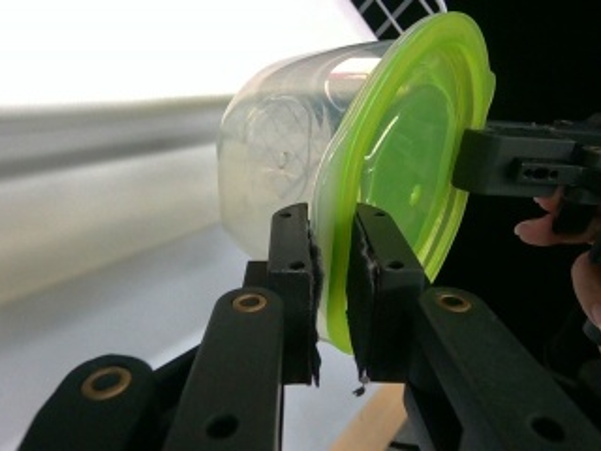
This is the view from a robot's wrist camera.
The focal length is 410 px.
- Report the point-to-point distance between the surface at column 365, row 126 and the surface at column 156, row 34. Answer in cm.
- 44.1 cm
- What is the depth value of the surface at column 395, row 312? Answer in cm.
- 7.6 cm
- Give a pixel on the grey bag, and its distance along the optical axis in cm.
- no grey bag in this image
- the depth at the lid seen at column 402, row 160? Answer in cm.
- 16.1 cm
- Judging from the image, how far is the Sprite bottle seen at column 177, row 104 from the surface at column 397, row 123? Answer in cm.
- can't see any Sprite bottle
